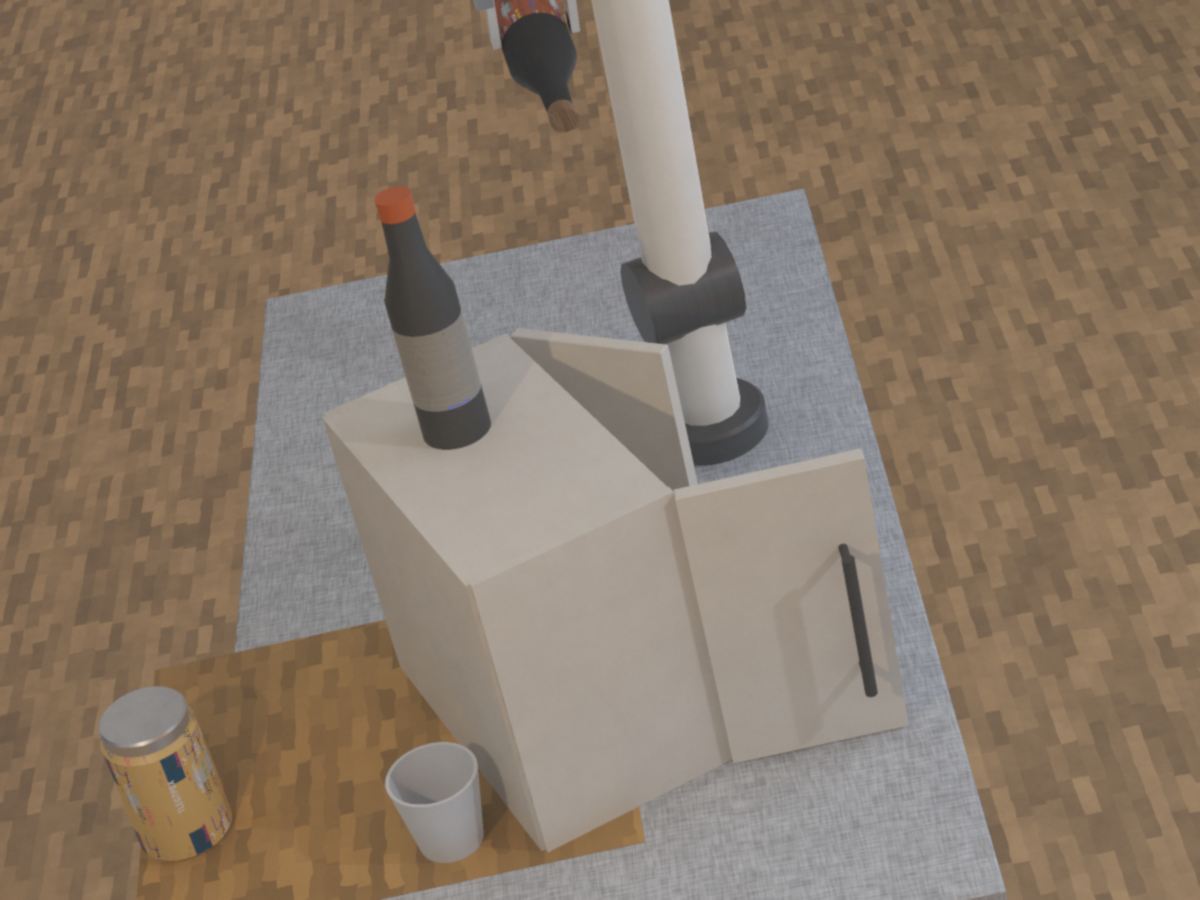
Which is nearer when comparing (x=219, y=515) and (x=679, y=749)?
(x=679, y=749)

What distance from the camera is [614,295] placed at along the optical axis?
9.279 ft

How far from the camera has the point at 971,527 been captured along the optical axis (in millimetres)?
3771

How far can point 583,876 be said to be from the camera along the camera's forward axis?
206.6cm

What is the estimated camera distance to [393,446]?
2123 mm

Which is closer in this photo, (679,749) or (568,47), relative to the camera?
(679,749)

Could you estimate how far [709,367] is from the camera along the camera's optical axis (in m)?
2.477

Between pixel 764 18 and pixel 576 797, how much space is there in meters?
3.531

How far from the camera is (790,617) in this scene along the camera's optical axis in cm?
205.7

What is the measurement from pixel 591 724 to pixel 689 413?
0.535 m

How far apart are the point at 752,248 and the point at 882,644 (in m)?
0.869

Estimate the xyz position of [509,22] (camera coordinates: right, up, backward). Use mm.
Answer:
(-98, 464, -2691)

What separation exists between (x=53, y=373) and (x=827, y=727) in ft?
9.478

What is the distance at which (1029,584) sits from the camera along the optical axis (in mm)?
3633

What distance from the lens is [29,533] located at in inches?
168.15

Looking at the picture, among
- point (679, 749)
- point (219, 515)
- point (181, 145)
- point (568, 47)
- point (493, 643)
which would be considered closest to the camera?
point (493, 643)

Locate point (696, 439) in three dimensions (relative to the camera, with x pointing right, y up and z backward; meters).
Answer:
(0.097, 0.011, -2.499)
